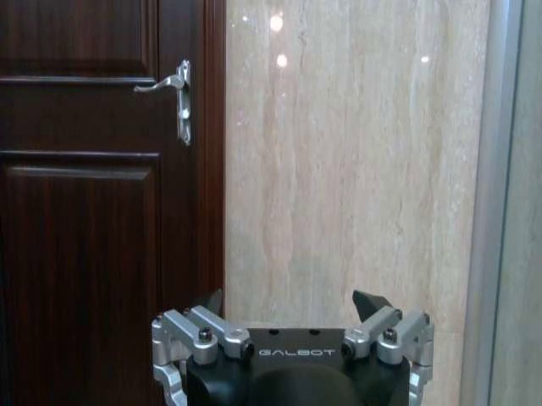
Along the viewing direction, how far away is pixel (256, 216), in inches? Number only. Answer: 22.4
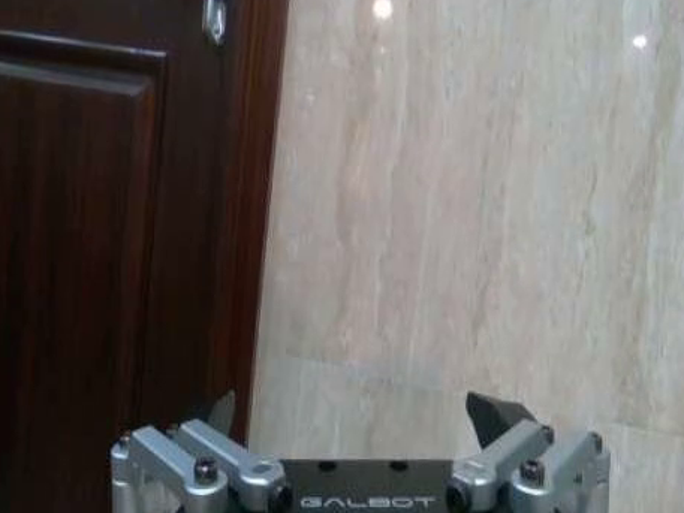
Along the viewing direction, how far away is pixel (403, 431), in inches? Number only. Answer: 22.3
